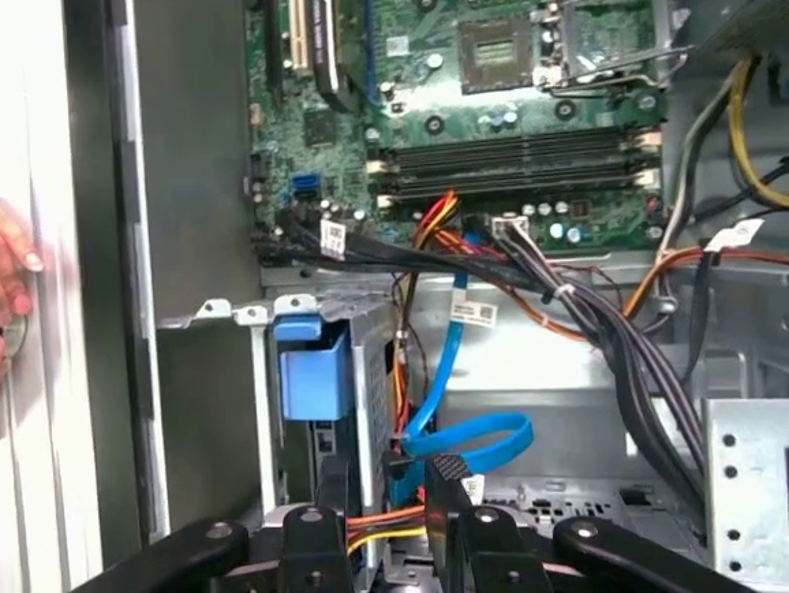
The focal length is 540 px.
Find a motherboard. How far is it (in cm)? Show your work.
Pixel: (483, 67)
Endpoints: (250, 94), (662, 94)
Span in pixels = 662 − 250 = 412 px
Physical span ≈ 24.6 cm
Distance from the camera = focal length × physical span / span in pixels = 540 × 24.6 / 412 = 32.2 cm
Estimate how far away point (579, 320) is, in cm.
24.7
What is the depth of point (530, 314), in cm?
30.8
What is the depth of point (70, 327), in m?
0.419
